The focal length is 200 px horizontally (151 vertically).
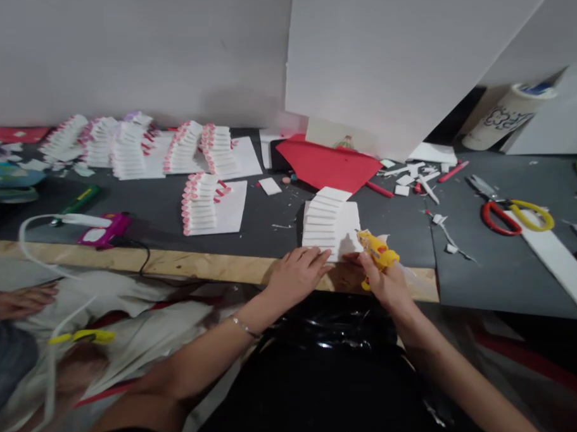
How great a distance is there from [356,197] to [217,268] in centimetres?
37.3

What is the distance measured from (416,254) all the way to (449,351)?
193 mm

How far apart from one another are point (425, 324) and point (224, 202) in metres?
0.483

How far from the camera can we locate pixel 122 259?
45.3 centimetres

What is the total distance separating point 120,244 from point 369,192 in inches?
22.89

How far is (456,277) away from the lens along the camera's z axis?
341 mm

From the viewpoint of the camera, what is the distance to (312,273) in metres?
0.333

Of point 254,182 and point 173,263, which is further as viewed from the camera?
point 254,182

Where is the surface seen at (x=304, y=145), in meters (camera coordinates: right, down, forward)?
(0.048, -0.264, 0.563)

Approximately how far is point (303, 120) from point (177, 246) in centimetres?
58.9

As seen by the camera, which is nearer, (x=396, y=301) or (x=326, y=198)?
(x=396, y=301)

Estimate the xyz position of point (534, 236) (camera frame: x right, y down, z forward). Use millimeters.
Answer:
(505, 56, 366)

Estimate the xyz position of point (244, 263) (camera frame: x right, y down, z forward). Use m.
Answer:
(-0.087, 0.129, 0.413)

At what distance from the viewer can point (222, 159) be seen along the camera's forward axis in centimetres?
55.1

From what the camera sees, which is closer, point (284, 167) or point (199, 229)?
point (199, 229)

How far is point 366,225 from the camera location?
1.410ft

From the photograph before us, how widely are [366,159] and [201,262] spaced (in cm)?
52.3

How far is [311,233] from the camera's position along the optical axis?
15.97 inches

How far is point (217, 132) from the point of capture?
53.9 cm

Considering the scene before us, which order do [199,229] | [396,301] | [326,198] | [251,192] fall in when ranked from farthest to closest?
[251,192]
[199,229]
[326,198]
[396,301]

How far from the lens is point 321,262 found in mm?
352

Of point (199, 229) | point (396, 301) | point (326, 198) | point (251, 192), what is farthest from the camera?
point (251, 192)

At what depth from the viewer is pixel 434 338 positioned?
252mm
